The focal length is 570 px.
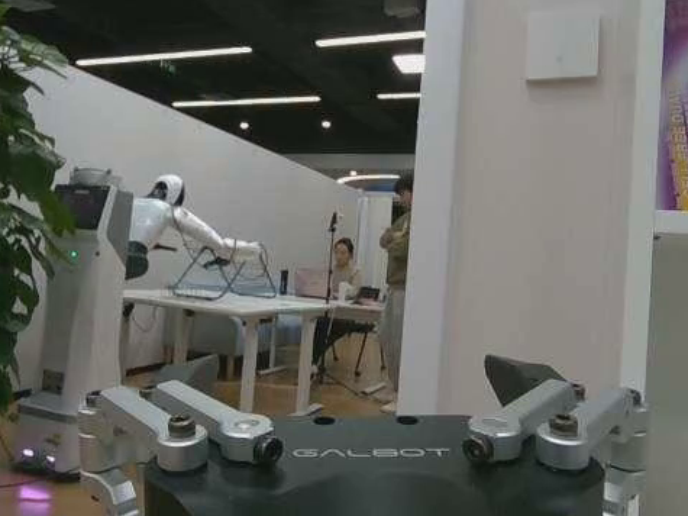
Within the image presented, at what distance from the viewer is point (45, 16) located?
6619 mm

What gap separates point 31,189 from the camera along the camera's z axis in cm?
182.3

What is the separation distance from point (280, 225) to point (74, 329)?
3.64 metres

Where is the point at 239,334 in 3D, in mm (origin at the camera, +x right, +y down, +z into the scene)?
(-821, 586, 4432)

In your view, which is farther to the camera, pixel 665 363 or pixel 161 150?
pixel 161 150

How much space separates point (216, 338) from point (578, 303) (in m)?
4.06

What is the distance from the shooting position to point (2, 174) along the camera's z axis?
70.15 inches

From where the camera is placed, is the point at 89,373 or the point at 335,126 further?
the point at 335,126

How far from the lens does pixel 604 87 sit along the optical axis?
69.9 cm

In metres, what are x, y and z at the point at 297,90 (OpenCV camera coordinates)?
(-0.570, -2.011, 6.739)

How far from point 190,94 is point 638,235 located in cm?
732.9

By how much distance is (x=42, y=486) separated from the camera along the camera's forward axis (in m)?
2.30

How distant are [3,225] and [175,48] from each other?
560.2cm

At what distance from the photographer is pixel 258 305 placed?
3.27 m

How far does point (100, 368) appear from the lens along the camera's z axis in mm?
2469

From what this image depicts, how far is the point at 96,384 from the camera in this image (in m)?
2.41

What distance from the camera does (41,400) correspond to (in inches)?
92.45

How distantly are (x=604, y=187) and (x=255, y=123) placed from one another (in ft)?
21.57

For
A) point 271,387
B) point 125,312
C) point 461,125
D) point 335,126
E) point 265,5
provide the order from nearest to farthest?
point 461,125 → point 125,312 → point 271,387 → point 265,5 → point 335,126

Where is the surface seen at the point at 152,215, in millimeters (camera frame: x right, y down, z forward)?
(-960, -216, 2801)

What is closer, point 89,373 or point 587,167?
point 587,167

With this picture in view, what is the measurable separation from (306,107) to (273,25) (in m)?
1.15

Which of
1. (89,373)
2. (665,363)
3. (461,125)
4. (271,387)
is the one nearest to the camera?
(665,363)
